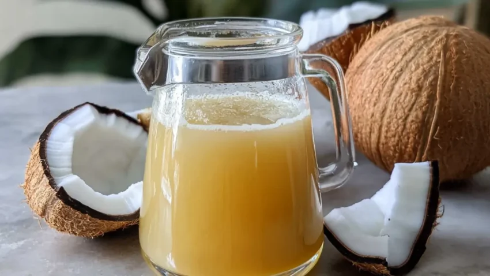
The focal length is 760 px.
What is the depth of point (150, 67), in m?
0.426
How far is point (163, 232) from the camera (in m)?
0.436
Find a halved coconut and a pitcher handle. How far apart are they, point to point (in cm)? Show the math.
Halved coconut: pixel (88, 171), depth ~ 52.9 cm
Pitcher handle: pixel (339, 120), depth ~ 48.4 cm
Gap across the image ~ 17.3 cm
Depth gap = 52.9 - 48.4 = 4.5 cm
Straight-line distance = sqrt(gap across the image**2 + depth gap**2) = sqrt(17.3**2 + 4.5**2) = 17.9 cm
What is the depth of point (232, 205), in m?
0.419
